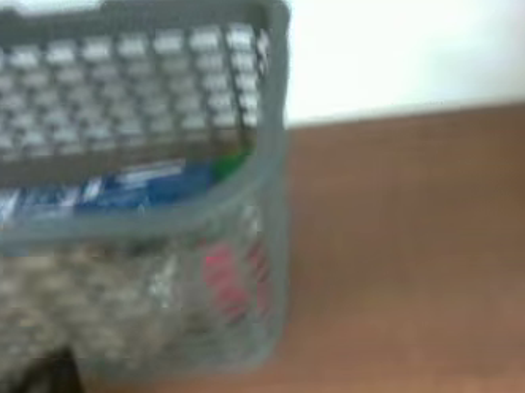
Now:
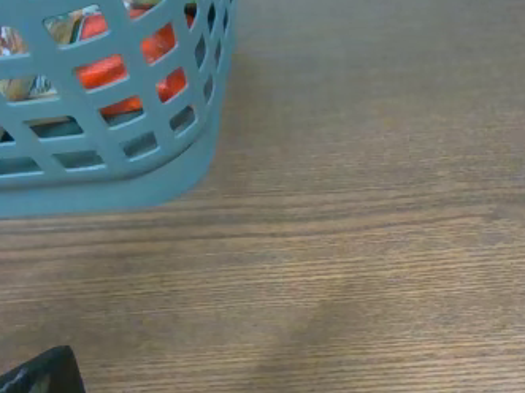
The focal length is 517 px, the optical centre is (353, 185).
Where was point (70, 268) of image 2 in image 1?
out of view
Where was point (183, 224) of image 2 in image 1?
[264, 384]
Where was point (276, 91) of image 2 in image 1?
[310, 284]
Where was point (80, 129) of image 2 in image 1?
[218, 345]
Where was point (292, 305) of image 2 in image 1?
out of view
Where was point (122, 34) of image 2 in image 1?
[251, 313]
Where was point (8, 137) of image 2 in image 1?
[178, 348]
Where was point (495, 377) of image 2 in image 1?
out of view
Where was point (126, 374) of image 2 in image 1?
out of view
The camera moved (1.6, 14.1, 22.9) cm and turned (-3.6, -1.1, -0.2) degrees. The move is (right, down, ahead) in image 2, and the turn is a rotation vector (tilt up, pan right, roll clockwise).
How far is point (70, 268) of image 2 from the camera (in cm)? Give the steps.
Same point in image 1: out of view, so can't triangulate
Estimated depth ≈ 27.0 cm
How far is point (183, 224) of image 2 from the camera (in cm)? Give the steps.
Same point in image 1: (264, 384)
Lens distortion: small
Corrected for the turn = (264, 384) rotated by (3.6, 1.1, 0.2) degrees = (275, 347)
Shift in y = 347 − 224 = 123 px
Pixels from centre = 347 − 185 = 162 px
Depth = (focal length × move down − pixels from centre × move ahead) / shift = (517 × 14.1 − 162 × 22.9) / 123 = (7289.7 − 3709.8) / 123 = 3579.9 / 123 = 29.1 cm
